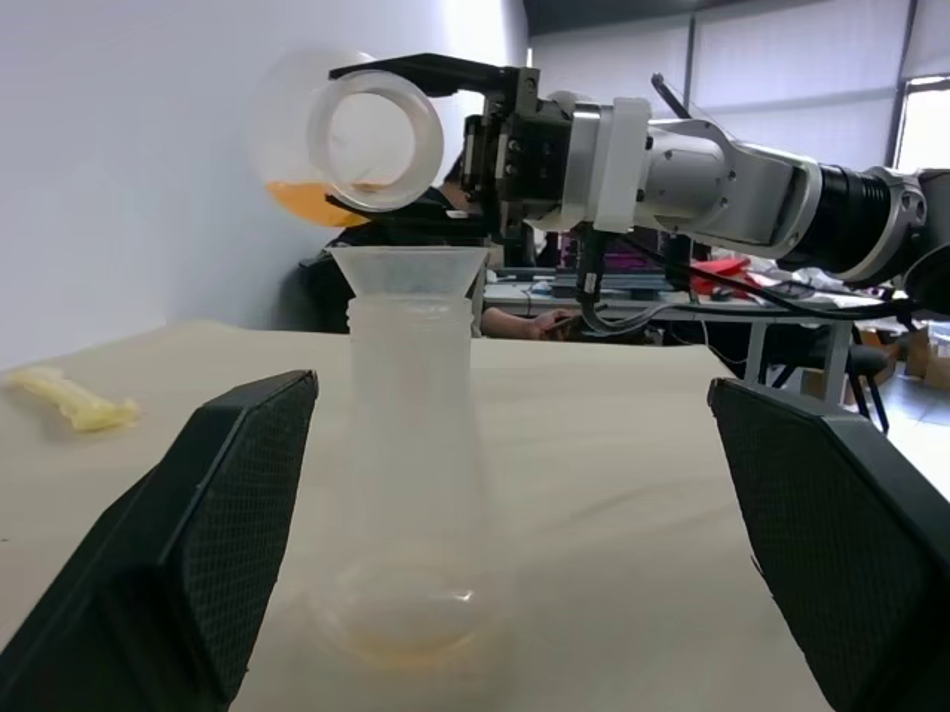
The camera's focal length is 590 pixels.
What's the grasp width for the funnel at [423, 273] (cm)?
~1.6 centimeters.
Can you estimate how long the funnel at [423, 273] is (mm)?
~44 millimeters.
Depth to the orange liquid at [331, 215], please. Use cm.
~25.4 centimeters.
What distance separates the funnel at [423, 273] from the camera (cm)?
~19.1 centimeters.
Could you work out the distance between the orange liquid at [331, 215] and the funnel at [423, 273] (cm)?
~8.5 centimeters.
